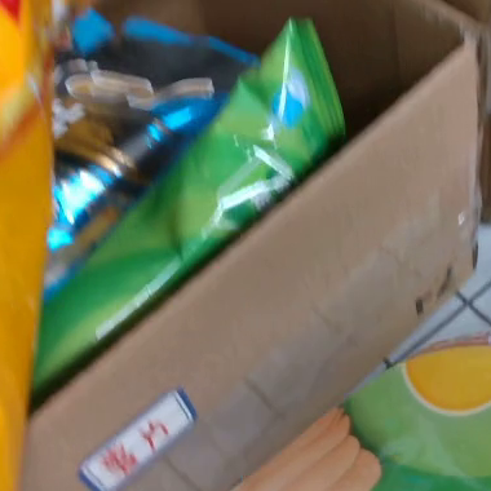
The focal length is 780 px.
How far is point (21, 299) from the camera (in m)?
0.21
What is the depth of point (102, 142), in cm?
27.5
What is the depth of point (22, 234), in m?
0.21
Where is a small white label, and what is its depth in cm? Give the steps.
Location: (137, 443)
Endpoints: (88, 486), (190, 402)
Apparent size = √((190 - 88)² + (486 - 402)²) = 132 px
True size ≈ 4.1 cm
Distance from the camera = focal length · true size / apparent size = 780 · 4.1 / 132 = 24.2 cm
